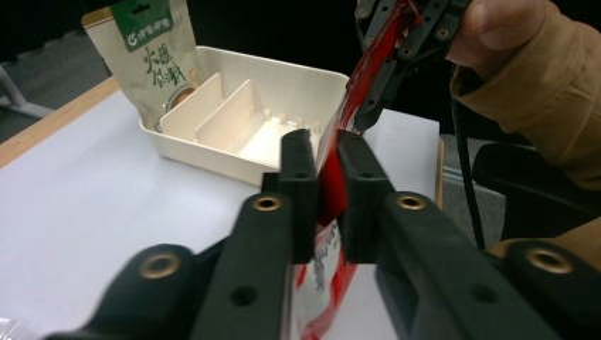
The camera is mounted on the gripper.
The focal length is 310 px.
1. Distance between pixel <570, 153> and pixel <584, 142> please
(in cm) Leave out the unit.
2
2. Distance between pixel <82, 57> and pixel <128, 218> please
(in cm) Leave out the unit.
219
3. Distance between pixel <51, 132> and pixel <68, 184> please
(in cm) Leave out the unit.
15
4. How far away from the viewer does pixel <82, 57> sit in cm? Leave out the unit.
197
5. Distance of pixel <97, 65> from the lens in cm? Leave out the unit.
190
6. is pixel <68, 184> further away than 20 cm from cam
Yes.
